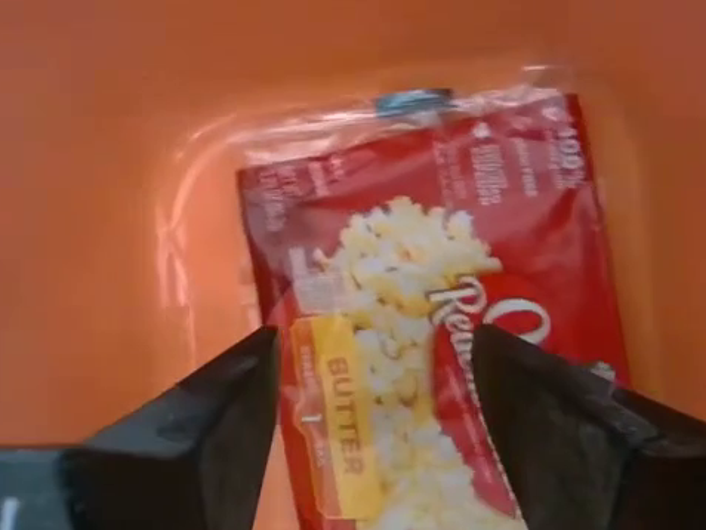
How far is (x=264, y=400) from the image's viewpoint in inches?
3.45

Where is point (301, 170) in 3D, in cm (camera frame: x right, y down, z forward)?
(-1.6, -2.8, 14.5)

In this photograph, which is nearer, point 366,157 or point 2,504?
point 2,504

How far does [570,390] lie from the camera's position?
0.243 feet

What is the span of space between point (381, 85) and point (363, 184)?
3.0 cm

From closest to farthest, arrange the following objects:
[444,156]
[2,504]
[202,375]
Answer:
[2,504] < [202,375] < [444,156]

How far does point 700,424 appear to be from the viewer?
65 mm

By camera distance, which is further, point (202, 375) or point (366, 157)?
point (366, 157)

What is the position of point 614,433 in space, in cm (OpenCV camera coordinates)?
(3.4, 2.2, 6.2)

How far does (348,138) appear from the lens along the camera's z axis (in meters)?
0.144

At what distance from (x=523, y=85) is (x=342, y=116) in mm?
52

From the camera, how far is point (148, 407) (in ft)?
0.219

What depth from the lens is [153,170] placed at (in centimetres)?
15.0

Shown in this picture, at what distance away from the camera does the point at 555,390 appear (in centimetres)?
7.5

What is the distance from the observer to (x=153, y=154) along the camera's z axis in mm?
148

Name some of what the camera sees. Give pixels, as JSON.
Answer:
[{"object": "red popcorn bag", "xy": [452, 280]}, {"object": "basket floor", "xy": [37, 221]}]

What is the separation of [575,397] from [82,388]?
124 millimetres
